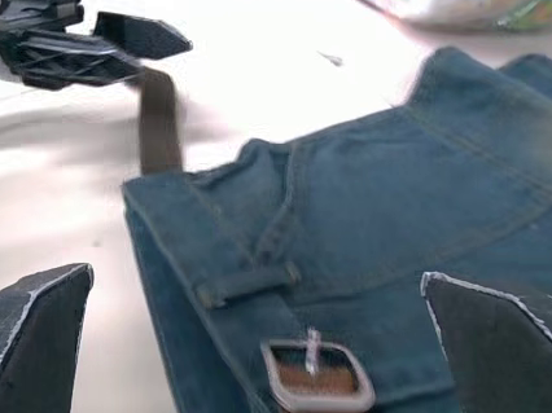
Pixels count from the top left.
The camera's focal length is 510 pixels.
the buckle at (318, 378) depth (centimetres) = 21
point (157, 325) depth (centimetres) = 23
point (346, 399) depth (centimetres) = 20
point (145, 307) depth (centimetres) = 26
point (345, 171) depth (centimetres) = 35
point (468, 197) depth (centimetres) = 34
